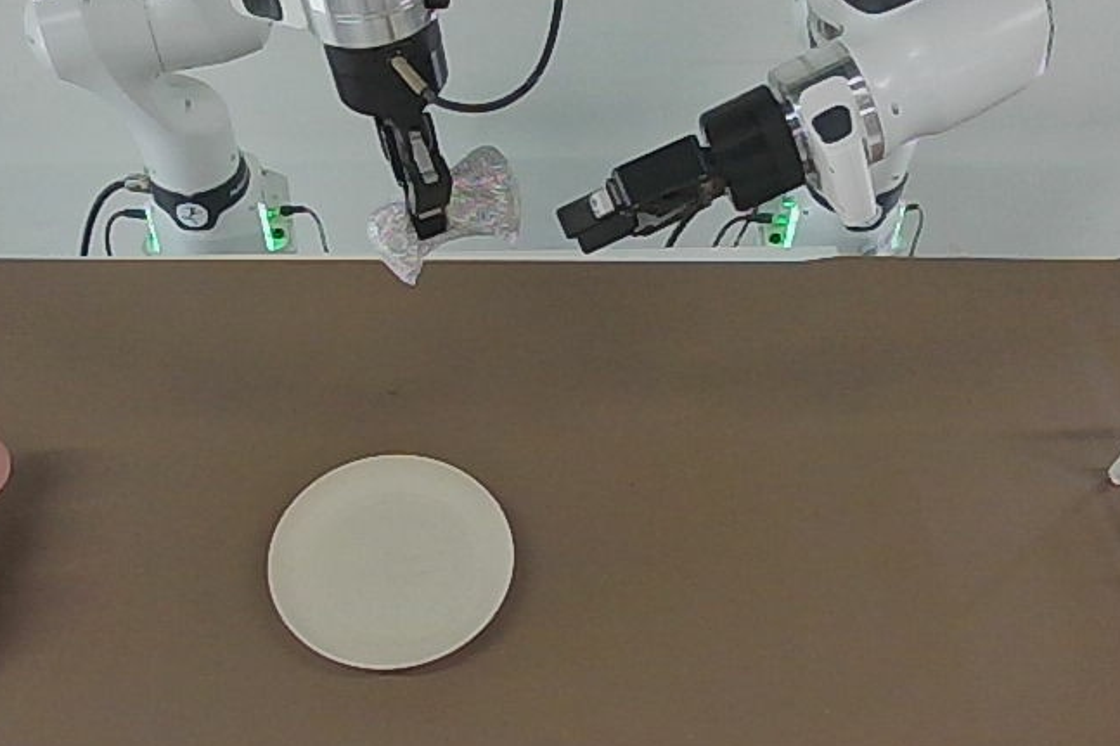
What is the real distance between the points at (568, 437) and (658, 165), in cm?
44.6
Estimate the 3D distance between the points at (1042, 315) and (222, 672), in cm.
96.4
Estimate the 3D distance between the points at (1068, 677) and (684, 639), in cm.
34.3
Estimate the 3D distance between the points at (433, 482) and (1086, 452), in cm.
67.2
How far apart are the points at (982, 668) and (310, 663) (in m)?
0.600
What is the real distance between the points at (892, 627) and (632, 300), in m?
0.467
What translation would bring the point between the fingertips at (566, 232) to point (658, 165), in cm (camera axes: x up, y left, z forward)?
2.6, -5.7, -8.4
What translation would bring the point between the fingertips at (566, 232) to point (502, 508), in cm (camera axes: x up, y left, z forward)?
-21.1, 5.4, 25.5
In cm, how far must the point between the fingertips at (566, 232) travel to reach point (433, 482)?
35.0
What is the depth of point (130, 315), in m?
1.183
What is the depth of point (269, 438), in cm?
109.6
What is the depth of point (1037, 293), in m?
1.229
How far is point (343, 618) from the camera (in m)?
0.966
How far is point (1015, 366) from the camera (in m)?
1.164
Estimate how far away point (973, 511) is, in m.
1.050
